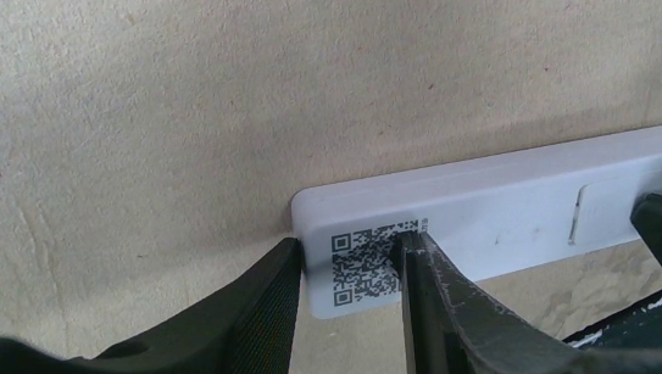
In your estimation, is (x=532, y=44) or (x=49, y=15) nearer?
(x=49, y=15)

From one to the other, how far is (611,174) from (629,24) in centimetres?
4.9

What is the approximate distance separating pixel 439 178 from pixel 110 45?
0.093m

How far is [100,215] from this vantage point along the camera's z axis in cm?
14.3

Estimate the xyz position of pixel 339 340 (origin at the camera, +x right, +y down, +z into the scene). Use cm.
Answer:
(0.4, 5.4, 19.0)

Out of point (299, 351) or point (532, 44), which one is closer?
point (532, 44)

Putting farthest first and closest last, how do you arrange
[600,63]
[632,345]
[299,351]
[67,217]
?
[632,345] > [299,351] > [600,63] > [67,217]

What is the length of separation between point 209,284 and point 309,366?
0.177 ft

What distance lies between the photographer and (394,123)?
0.501 feet

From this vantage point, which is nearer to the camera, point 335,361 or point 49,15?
point 49,15

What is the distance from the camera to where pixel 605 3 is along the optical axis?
15.1 cm

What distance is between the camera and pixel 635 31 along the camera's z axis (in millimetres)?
159

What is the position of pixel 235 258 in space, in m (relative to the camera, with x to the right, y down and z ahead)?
(-0.028, 0.021, 0.161)

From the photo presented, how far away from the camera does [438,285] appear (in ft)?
0.337

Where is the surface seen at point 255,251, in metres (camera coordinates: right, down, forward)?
(-0.022, 0.019, 0.162)

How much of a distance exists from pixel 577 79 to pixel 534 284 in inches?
3.42

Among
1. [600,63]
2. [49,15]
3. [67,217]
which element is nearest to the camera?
[49,15]

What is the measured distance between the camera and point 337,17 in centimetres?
13.3

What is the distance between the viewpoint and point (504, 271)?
165 mm

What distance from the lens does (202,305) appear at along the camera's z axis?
96 millimetres

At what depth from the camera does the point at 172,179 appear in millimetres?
143

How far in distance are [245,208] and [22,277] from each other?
0.059 m

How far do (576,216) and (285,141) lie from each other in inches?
3.75
